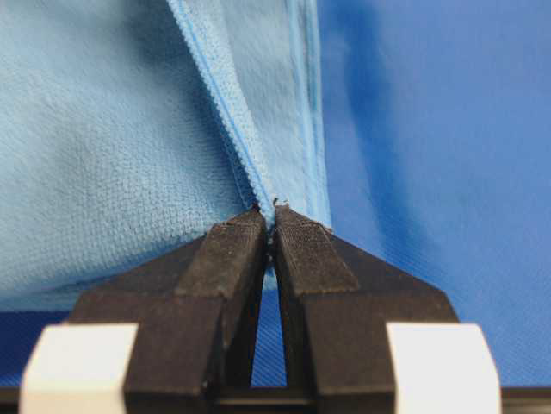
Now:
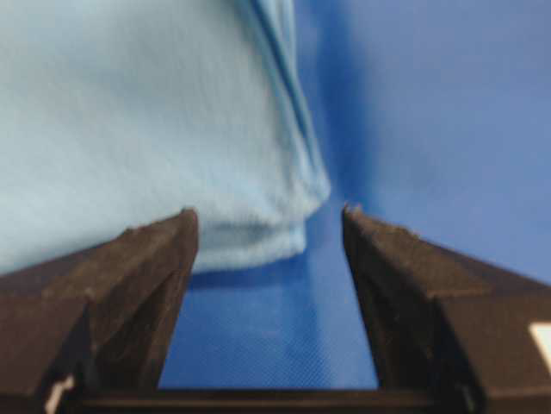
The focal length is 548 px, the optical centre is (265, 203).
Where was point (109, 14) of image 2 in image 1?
out of view
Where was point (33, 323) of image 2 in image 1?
on the gripper
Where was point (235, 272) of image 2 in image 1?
hidden
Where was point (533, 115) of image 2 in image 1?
out of view
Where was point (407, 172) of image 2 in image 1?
[442, 121]
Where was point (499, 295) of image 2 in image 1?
on the gripper
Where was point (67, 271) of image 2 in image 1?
on the gripper
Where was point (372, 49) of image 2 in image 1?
out of view
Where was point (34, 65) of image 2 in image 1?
out of view
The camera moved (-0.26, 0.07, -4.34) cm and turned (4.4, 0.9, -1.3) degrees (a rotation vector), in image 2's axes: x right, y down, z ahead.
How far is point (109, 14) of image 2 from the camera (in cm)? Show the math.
In image 1: out of view, so can't triangulate
Depth ≈ 24.9 cm
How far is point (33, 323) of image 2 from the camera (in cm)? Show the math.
In image 1: it moves with the camera, so can't triangulate
Depth ≈ 7.6 cm
